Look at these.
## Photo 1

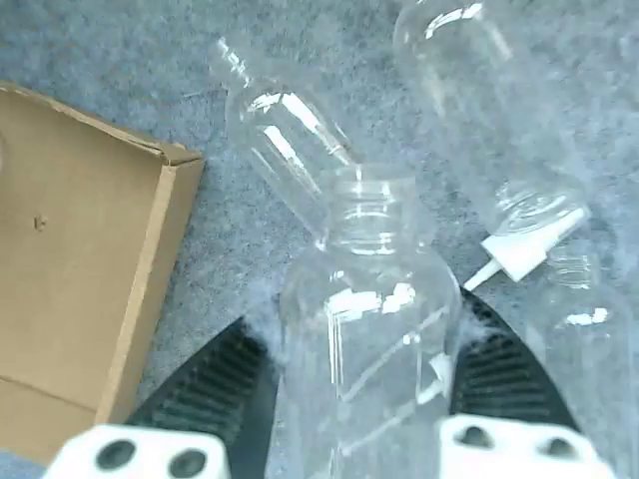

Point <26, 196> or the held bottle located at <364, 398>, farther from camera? Point <26, 196>.
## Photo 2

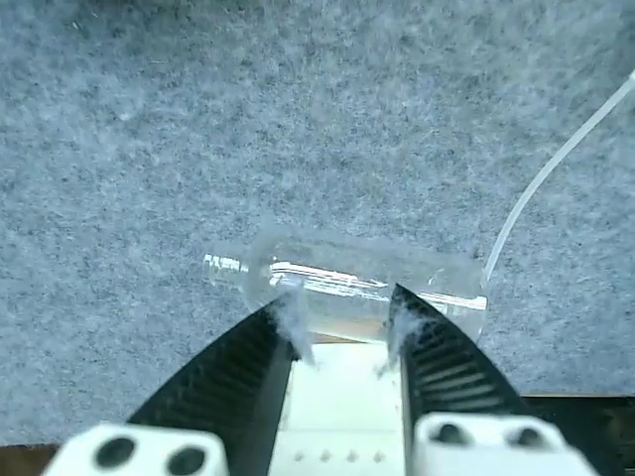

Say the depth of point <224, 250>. 202 mm.
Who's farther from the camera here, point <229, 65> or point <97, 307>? Point <97, 307>.
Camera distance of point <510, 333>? 216 mm.
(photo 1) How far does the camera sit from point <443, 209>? 206 mm.
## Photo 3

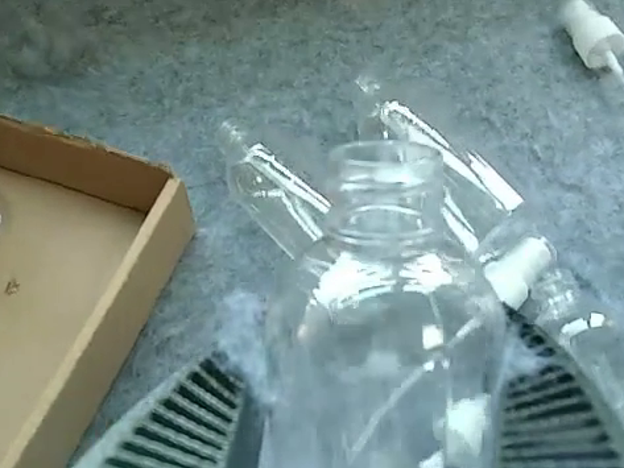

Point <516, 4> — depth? 403 mm.
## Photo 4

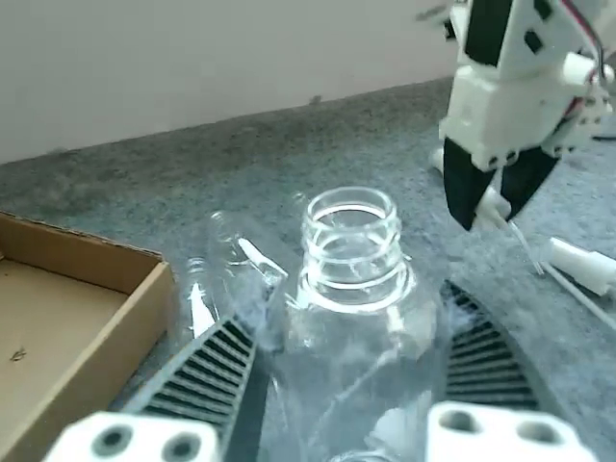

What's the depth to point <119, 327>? 222 mm.
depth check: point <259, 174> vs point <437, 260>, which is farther Point <259, 174>.
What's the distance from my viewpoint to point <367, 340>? 110 mm.
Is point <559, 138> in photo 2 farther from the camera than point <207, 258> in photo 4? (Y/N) N.
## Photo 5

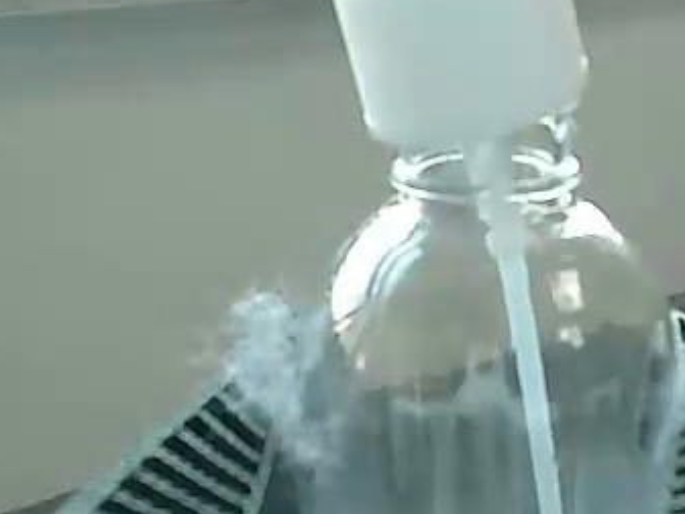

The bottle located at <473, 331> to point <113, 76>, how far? 339 mm.
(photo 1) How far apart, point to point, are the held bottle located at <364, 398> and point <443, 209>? 116 mm.
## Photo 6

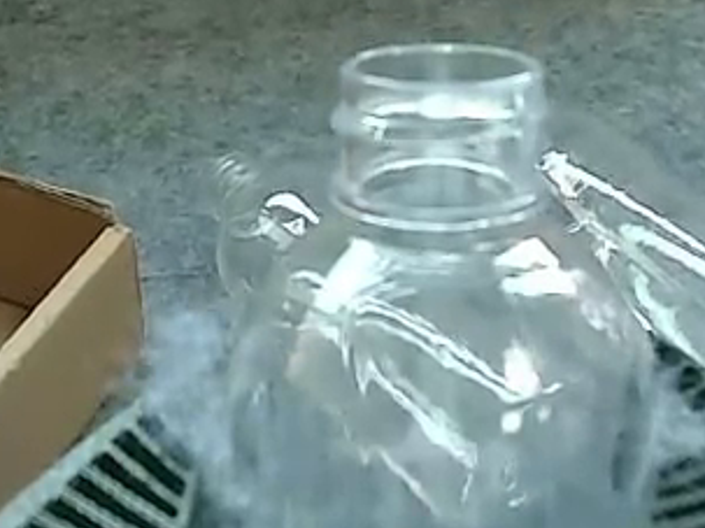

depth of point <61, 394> 228 mm.
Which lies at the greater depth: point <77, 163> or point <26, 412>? Point <77, 163>.
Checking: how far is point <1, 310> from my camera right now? 278 mm.
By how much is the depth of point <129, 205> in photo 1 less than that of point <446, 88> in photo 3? 155 mm.
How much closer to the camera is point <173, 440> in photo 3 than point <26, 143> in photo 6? 246 mm.
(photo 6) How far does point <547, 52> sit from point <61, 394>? 246 mm.
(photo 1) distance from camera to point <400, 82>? 192 mm.
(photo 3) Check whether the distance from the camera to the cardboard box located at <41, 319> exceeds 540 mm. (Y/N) N.
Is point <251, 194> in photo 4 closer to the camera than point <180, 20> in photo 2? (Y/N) N.
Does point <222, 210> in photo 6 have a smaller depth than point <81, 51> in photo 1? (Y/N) N.
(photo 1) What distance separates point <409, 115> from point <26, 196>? 176 mm.
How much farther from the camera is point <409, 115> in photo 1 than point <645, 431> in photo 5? 92 mm.
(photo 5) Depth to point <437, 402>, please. 103 mm.
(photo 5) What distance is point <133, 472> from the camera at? 101 mm.
